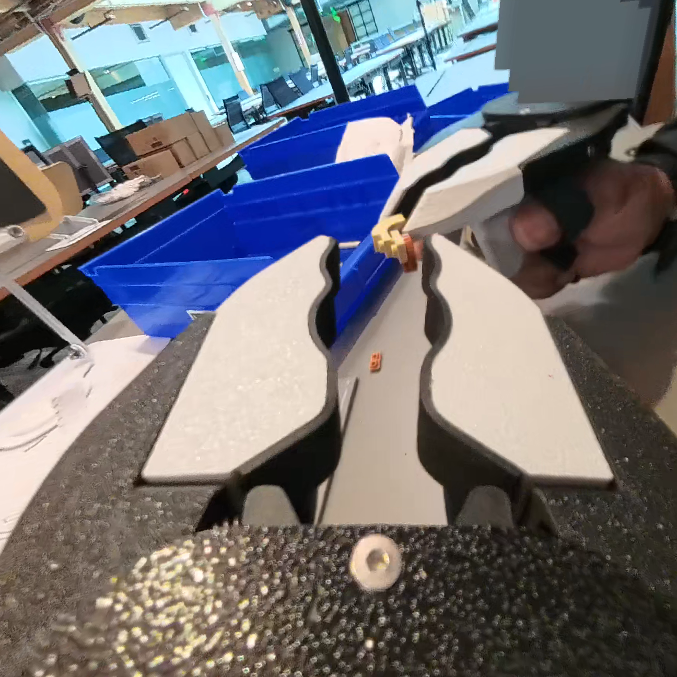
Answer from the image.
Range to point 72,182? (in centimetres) About 178.4 cm.
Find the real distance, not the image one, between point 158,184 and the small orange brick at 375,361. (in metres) 2.410 m
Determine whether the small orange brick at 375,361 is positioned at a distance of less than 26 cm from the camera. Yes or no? no
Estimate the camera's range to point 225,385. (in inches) Maybe 3.2 in.
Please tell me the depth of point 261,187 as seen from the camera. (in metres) Depth: 0.536 m.
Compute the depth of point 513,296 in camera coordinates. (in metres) Looks like 0.095 m.
